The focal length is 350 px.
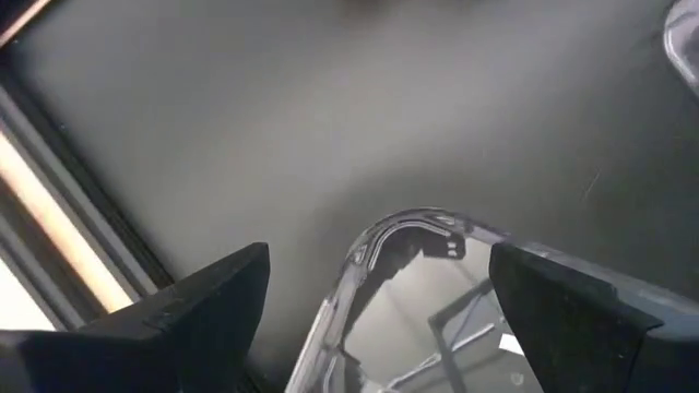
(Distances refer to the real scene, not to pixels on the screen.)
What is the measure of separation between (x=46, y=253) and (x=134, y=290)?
0.223ft

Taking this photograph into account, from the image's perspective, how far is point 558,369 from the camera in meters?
0.080

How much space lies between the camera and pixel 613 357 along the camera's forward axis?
66 millimetres

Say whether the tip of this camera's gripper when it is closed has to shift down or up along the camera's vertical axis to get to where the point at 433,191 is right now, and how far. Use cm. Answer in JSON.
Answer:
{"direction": "up", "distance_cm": 2.5}

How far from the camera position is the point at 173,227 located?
240 millimetres

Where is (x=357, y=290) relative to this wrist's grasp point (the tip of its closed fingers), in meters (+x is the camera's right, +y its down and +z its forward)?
(-0.007, 0.040, 0.120)

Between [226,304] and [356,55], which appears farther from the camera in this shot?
[356,55]

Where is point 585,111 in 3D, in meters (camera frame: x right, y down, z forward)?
(0.143, -0.054, 0.214)

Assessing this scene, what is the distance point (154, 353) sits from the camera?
0.053 metres

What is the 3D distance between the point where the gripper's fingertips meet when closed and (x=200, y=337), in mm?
58

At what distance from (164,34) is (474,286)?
0.262 m

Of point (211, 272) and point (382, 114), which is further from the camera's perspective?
point (382, 114)

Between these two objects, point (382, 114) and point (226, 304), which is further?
point (382, 114)

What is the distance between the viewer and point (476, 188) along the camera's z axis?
222 millimetres

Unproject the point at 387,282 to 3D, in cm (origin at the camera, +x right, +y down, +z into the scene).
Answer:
(2.2, 5.3, 22.8)

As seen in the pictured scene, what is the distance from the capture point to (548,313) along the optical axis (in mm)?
82

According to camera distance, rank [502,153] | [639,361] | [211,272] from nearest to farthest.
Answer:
[639,361] → [211,272] → [502,153]

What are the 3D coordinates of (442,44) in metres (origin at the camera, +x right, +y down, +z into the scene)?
(0.056, -0.098, 0.220)

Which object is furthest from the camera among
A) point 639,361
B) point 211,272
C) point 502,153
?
point 502,153

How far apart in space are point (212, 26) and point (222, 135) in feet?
0.236

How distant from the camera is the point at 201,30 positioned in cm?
23.2

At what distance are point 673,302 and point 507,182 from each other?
0.121 m

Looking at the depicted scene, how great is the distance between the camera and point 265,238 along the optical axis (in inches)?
9.25

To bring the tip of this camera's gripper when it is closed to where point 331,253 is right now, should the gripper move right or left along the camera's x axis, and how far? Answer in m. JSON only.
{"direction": "left", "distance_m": 0.024}

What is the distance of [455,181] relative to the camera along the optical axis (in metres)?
0.223

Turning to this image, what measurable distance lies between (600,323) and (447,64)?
187 mm
